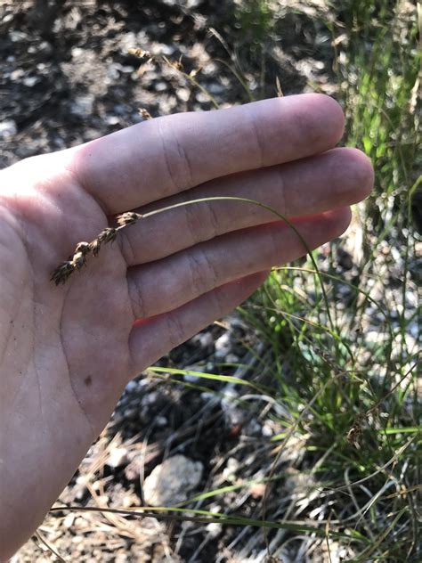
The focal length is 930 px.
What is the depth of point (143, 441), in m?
0.364
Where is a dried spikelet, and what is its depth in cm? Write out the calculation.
Location: (92, 248)
Edge pixels: (52, 281), (139, 213)
Apparent size = sqrt((139 - 52)**2 + (281 - 213)**2) = 110 px
Physical size ~ 3.0 cm
Distance from the camera = focal length * physical size / apparent size = 930 * 3.0 / 110 = 25.4 cm
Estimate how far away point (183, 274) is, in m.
0.323
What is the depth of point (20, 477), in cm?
27.5
